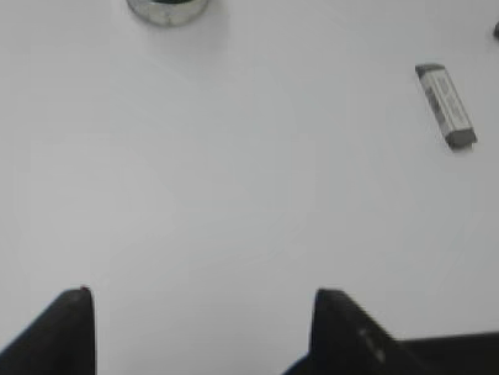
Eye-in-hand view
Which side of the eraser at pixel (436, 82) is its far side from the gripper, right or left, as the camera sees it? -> right
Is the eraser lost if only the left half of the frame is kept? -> yes
